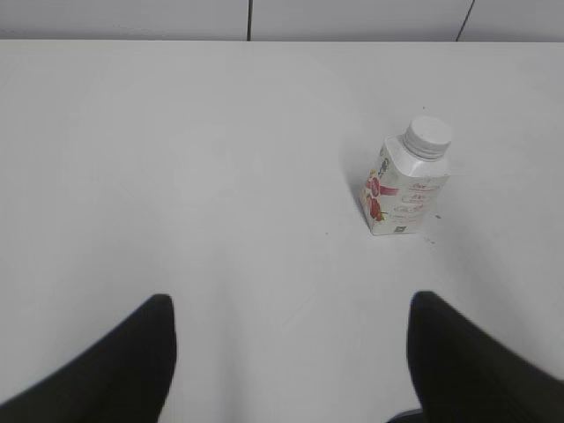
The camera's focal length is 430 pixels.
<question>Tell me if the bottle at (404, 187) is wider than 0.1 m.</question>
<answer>No</answer>
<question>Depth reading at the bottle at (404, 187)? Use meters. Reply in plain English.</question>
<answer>It's roughly 0.374 m from the lens.</answer>
